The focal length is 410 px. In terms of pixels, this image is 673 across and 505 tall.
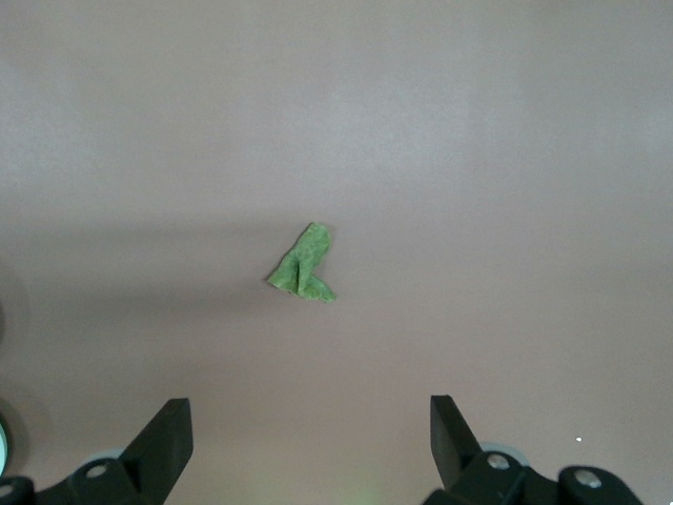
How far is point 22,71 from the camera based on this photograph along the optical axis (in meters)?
0.519

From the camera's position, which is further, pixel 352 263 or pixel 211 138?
pixel 352 263

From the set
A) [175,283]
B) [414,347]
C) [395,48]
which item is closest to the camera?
[395,48]

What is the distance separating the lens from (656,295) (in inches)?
25.26

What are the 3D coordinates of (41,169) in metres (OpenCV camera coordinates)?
(-0.402, -0.114, 0.545)

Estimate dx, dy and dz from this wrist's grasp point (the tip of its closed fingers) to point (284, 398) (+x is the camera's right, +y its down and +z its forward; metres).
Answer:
(-0.075, 0.166, 0.473)

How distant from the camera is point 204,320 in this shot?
23.73 inches

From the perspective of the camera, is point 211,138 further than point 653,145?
No

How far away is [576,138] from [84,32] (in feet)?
2.238

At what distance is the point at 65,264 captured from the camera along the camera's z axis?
572 millimetres

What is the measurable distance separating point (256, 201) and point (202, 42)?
216mm

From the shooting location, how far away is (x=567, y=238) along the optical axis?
0.613 m

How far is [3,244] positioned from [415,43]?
0.631 meters

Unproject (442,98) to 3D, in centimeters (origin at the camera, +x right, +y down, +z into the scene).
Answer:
(14.2, -21.5, 56.0)

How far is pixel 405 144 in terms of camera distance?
57.0cm

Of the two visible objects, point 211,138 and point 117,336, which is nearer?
point 211,138

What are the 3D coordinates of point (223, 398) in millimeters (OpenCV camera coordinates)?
(-180, 224, 630)

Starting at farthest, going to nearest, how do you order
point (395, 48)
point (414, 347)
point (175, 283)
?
point (414, 347)
point (175, 283)
point (395, 48)

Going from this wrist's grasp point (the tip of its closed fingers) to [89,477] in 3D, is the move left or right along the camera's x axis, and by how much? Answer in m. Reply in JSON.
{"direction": "left", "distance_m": 0.051}

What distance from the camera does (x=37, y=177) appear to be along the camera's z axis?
546mm

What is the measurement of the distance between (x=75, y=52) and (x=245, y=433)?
1.943 ft

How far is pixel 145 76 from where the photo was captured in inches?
20.87

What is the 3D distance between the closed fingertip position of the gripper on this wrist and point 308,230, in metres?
0.424

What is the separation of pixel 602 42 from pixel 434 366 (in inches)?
20.62

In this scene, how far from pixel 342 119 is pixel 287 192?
0.410ft

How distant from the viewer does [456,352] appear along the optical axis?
64.0 centimetres

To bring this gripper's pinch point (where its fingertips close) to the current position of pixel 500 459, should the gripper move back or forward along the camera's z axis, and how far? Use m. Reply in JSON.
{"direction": "back", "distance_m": 0.060}
